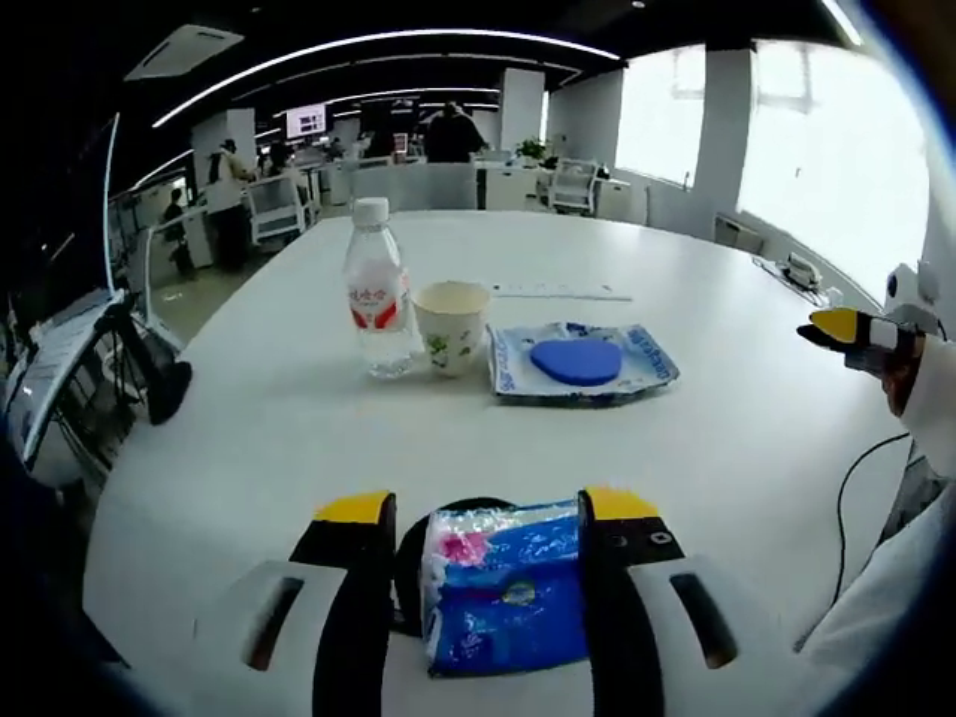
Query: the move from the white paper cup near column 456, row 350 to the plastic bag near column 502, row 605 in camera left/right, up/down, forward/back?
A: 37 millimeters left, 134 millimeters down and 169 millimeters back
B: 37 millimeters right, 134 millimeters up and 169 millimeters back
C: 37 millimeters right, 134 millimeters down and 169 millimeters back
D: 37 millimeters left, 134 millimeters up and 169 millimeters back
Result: C
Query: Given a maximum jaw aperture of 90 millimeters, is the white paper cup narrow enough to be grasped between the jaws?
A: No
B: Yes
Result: B
